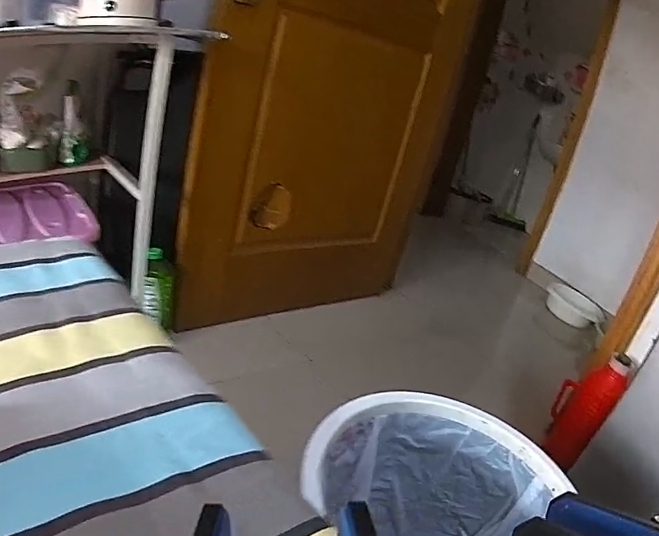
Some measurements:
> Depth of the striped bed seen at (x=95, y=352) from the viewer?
About 28.7 centimetres
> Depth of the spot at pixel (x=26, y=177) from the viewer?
About 96.7 centimetres
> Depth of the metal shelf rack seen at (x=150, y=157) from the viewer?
About 89.1 centimetres
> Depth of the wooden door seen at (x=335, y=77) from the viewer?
About 117.3 centimetres
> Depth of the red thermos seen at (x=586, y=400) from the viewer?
About 100.1 centimetres
